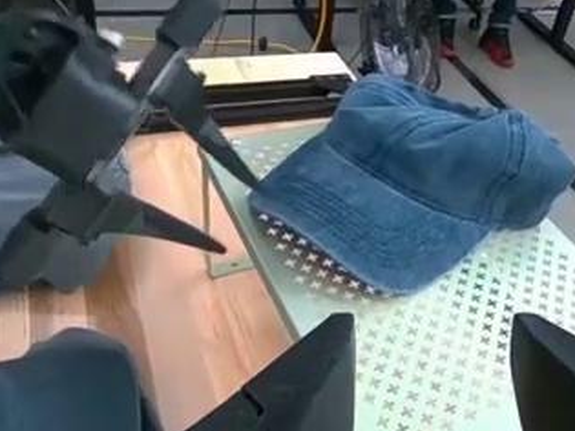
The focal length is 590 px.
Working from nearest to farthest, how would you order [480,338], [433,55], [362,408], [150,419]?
[362,408], [480,338], [150,419], [433,55]

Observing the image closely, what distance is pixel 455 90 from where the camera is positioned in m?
2.744

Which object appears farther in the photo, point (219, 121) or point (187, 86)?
point (219, 121)

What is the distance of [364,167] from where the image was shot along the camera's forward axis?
41.4 cm

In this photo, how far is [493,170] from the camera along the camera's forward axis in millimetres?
397

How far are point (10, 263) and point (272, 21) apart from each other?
9.763 ft

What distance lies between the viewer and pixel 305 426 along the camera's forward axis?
0.066 metres

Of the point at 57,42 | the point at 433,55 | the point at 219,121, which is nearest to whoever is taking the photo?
the point at 57,42

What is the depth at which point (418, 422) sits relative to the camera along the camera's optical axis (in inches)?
12.25

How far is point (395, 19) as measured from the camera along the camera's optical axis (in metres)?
2.285

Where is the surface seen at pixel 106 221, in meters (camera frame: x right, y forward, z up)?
(-0.092, 0.328, -0.004)

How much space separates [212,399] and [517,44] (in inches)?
126.90

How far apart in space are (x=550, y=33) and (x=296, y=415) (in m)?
3.668

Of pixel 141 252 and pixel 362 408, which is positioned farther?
pixel 141 252

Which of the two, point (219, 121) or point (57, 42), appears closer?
point (57, 42)

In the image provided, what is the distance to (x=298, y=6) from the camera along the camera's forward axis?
3207 millimetres

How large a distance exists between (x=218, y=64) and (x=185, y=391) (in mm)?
564

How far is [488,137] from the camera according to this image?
0.398 m

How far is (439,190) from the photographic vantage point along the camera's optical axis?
40.2 cm

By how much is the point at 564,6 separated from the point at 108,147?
342.5 centimetres

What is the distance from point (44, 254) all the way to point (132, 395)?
156mm

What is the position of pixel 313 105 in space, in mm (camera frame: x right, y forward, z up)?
(38, 825, 152)

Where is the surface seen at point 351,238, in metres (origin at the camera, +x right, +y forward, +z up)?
(0.043, 0.392, -0.015)
